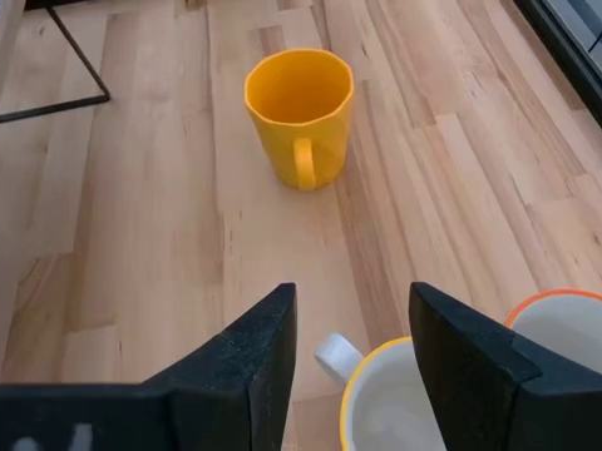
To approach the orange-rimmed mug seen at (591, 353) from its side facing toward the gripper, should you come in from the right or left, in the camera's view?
left
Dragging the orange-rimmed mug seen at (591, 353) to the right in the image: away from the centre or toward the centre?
away from the centre
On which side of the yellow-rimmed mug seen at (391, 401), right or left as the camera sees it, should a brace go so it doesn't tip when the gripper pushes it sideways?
right
